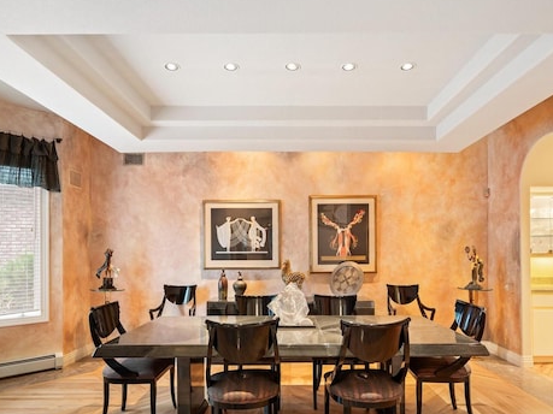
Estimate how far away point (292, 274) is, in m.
3.06
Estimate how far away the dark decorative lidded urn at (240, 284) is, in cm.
416.8
